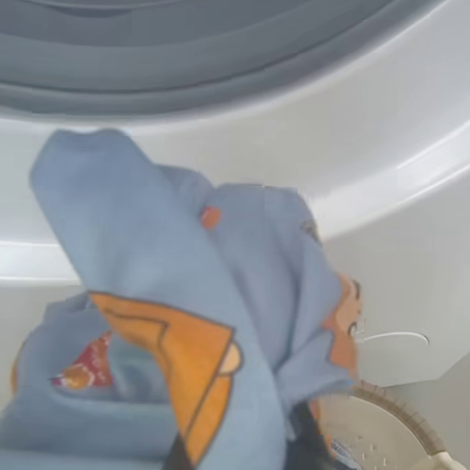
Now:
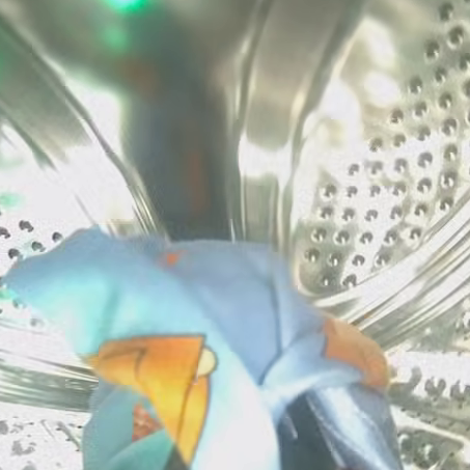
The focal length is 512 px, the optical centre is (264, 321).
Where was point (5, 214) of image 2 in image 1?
out of view
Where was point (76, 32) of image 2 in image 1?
out of view
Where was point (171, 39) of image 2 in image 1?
out of view
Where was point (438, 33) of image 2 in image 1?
out of view
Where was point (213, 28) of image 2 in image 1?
out of view
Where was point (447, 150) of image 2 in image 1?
out of view
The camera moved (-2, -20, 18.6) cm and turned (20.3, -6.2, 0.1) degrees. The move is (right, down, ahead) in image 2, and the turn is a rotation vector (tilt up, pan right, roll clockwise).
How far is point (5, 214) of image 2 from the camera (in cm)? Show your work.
In image 1: out of view, so can't triangulate
Estimated depth ≈ 27.4 cm
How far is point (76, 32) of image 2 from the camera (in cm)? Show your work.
In image 1: out of view, so can't triangulate
Estimated depth ≈ 22.9 cm
